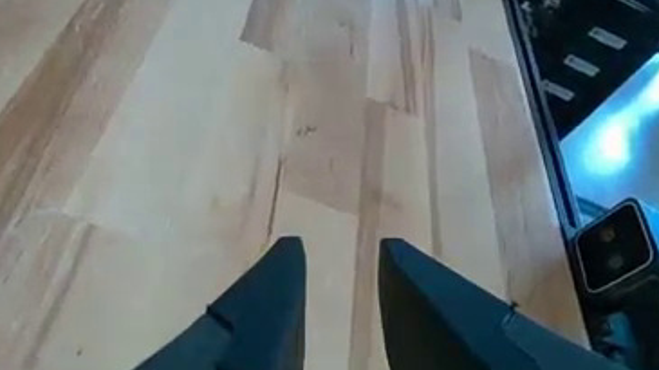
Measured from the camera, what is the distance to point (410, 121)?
0.38 metres

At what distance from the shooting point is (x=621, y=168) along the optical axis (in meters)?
2.22

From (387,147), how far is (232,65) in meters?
0.10

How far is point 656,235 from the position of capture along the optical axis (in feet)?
1.03

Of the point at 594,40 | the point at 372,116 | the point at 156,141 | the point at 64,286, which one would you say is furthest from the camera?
the point at 594,40

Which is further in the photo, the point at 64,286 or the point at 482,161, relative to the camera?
the point at 482,161

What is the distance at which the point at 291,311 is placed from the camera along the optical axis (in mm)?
77

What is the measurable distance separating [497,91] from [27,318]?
1.207 feet

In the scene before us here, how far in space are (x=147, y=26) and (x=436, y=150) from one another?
0.19 metres

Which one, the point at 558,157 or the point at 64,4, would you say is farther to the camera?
the point at 558,157

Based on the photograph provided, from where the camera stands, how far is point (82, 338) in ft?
0.68

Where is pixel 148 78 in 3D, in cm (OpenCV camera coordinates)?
(-9.7, -5.7, 30.7)

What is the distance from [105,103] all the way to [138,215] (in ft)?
0.23

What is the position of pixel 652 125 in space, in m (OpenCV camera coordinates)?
(1.392, -0.260, 2.598)

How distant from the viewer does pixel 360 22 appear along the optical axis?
1.430 feet

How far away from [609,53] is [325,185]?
1.747 ft

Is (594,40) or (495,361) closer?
(495,361)

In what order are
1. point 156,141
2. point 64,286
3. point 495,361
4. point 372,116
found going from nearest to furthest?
point 495,361 < point 64,286 < point 156,141 < point 372,116

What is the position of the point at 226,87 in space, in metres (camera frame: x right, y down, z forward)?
(-0.059, -0.055, 0.328)

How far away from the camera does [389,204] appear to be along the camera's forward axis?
325 millimetres

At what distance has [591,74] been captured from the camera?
2.366 feet

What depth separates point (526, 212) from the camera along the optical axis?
374 millimetres

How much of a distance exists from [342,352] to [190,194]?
0.10 meters
